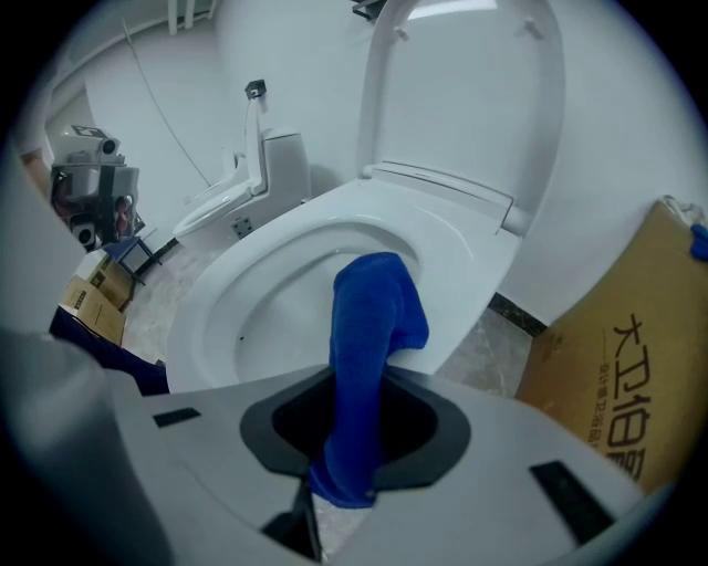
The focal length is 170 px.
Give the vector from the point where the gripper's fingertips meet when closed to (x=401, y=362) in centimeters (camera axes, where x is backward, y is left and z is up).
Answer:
(-2.5, -4.4, -1.3)

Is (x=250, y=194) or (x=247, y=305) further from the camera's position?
(x=250, y=194)

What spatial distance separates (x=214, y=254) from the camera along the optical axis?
69.1 centimetres

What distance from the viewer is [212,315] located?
19.4 centimetres

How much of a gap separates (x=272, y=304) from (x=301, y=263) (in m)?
0.11

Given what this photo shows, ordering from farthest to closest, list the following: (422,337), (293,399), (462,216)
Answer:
(462,216) > (422,337) > (293,399)

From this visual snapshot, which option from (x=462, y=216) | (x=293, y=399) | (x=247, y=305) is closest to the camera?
(x=293, y=399)

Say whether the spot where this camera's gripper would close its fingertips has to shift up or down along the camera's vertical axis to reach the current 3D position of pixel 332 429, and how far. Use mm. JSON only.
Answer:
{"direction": "down", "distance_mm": 37}

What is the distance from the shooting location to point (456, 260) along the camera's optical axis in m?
0.19

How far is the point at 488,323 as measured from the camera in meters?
0.57

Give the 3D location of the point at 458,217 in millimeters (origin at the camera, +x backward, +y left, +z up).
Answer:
(-233, -163, 108)

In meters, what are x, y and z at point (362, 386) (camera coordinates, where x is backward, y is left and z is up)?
(-0.082, -0.003, -0.055)

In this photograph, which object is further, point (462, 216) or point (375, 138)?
point (375, 138)

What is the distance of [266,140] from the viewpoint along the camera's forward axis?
0.50 meters

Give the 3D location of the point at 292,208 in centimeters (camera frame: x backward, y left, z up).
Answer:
(-75.2, 31.6, 37.6)

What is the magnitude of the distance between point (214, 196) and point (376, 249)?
165.0cm

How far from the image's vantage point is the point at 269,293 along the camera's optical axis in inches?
12.06

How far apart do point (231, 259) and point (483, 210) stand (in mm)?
423

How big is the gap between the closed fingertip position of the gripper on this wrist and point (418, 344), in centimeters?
6.0

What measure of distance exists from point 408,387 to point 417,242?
19.6 centimetres

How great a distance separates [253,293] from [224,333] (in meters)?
0.09

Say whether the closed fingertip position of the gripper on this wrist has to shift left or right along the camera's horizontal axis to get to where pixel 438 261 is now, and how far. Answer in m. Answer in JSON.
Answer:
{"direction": "right", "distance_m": 0.108}

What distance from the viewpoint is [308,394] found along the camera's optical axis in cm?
6.8

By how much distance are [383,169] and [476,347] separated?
0.66 m

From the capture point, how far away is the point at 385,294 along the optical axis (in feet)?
0.32

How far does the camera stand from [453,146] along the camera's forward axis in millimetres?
232

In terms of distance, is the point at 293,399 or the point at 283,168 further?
the point at 283,168
